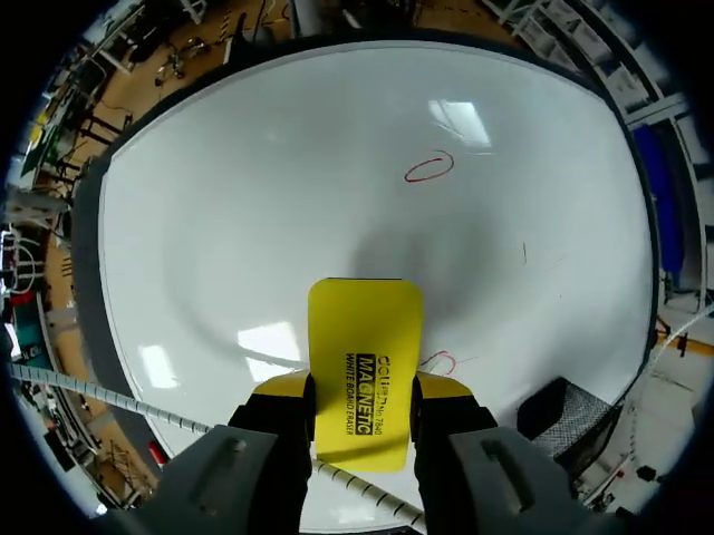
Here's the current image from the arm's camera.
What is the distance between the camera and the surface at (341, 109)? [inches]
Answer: 6.1 inches
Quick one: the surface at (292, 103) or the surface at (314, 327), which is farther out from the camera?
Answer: The surface at (292, 103)
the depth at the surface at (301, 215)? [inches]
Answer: 6.2 inches
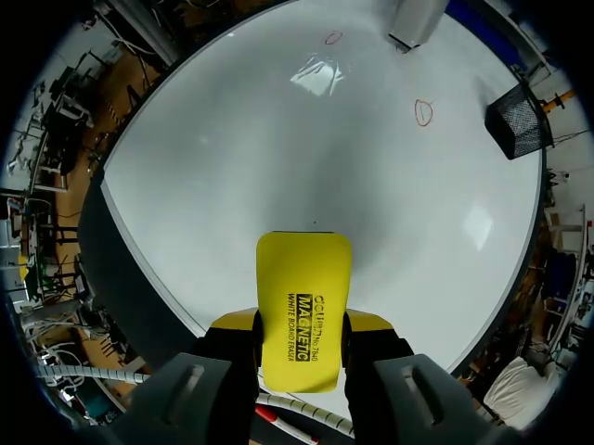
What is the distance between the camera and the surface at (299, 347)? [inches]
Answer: 3.5 inches
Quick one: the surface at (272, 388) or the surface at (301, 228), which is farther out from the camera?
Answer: The surface at (301, 228)
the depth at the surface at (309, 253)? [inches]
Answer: 3.6 inches
